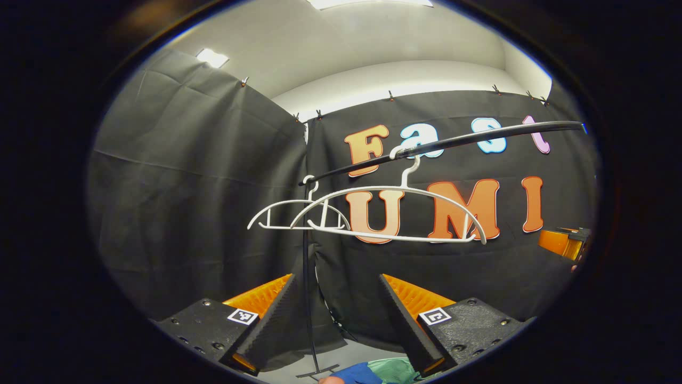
What distance separates pixel (351,248) from the camera? Answer in centimeters.
83.7 centimetres
Quick one: depth of pixel (276,135)? Answer in centimeters.
89.6 centimetres
Camera-to-pixel (470,175) range? Answer in centimeters.
57.4 centimetres
Estimate how far pixel (351,248) lies from pixel (422,230) in the physical scene. Answer in centimeters.
36.9 centimetres
How far away from the viewer does pixel (213,249) sit? Answer in centimeters.
46.4 centimetres
